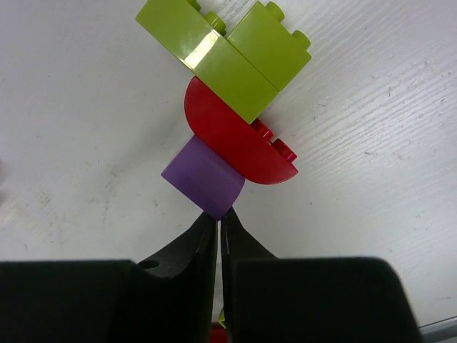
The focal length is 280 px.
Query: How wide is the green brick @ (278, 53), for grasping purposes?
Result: 1.9 cm.
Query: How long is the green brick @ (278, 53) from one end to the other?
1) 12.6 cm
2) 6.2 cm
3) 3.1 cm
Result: 3
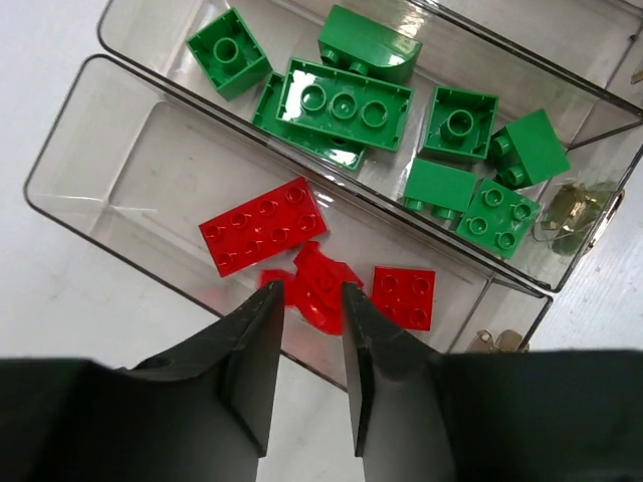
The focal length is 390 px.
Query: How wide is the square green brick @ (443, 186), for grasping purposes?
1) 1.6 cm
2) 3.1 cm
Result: 2
